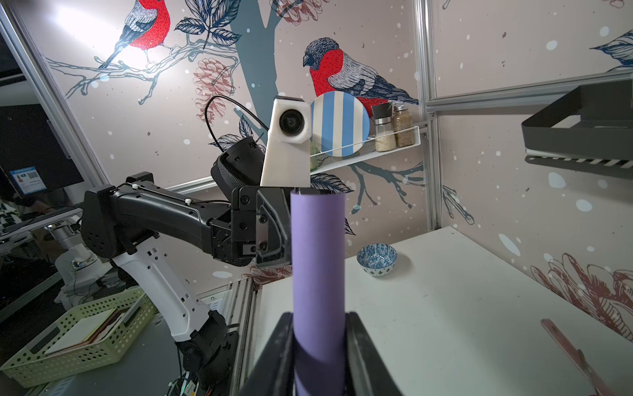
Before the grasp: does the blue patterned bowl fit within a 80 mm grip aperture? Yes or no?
No.

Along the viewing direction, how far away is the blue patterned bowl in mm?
725

